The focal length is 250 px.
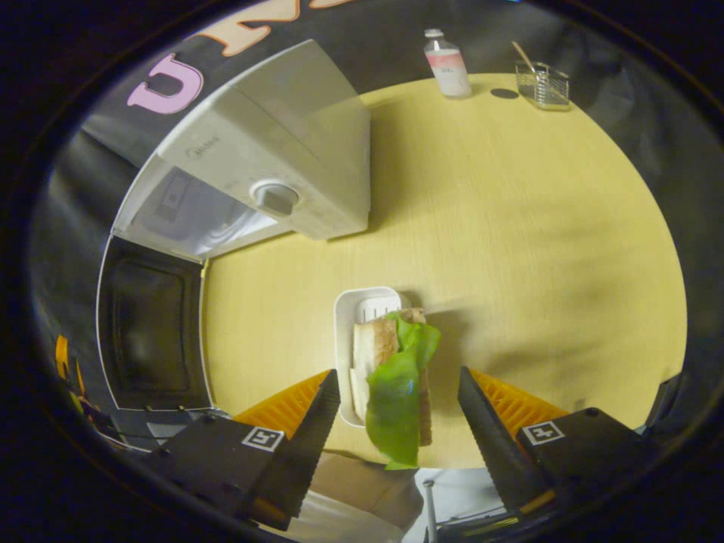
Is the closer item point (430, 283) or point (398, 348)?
point (398, 348)

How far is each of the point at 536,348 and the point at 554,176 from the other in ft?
0.80

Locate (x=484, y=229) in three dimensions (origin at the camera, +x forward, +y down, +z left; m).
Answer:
(0.241, -0.055, -0.135)

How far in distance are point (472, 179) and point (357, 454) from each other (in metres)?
0.45

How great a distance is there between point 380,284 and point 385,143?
0.841 ft

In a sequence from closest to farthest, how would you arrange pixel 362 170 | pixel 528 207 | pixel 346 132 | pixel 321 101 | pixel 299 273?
pixel 321 101 → pixel 528 207 → pixel 346 132 → pixel 362 170 → pixel 299 273

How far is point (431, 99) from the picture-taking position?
323mm

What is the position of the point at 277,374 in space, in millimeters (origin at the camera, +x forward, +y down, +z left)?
(323, 176, 134)

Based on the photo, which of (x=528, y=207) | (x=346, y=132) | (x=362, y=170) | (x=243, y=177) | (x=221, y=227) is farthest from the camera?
(x=221, y=227)

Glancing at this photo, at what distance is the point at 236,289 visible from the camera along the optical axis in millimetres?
409

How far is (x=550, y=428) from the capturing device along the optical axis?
5.0 cm

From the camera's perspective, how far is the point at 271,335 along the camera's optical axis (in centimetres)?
34.3

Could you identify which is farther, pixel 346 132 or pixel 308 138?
pixel 346 132

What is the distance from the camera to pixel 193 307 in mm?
424

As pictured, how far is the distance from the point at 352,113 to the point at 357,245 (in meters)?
0.23

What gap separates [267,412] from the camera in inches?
3.61

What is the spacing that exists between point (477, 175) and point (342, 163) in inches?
6.57

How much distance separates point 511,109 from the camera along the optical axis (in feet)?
0.82

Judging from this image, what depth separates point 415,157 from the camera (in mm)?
304

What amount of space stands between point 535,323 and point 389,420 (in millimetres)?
186

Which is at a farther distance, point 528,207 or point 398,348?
point 528,207

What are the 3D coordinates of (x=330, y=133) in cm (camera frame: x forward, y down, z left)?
(21.4, -16.5, 3.9)

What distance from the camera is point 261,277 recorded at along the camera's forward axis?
0.38 metres
